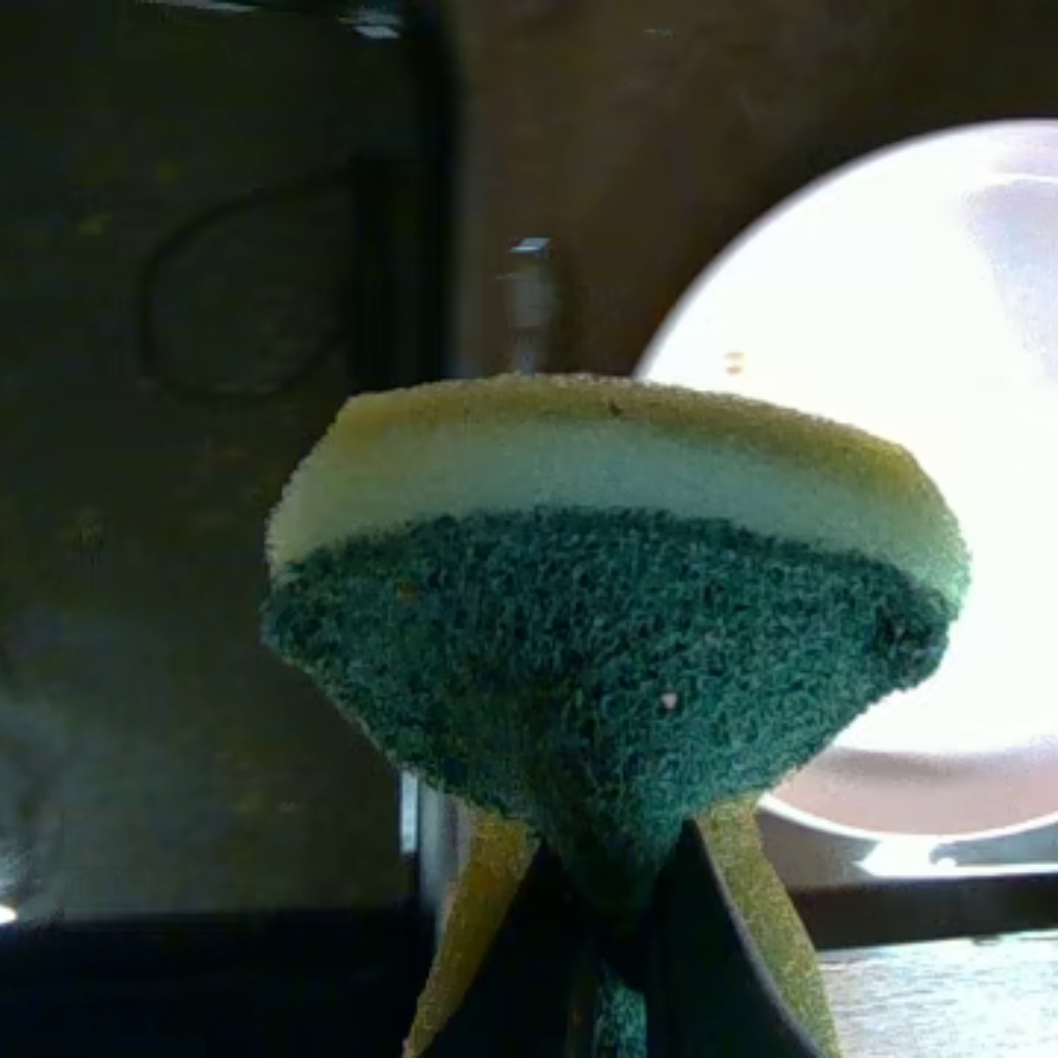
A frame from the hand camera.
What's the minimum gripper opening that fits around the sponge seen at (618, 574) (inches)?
2.0
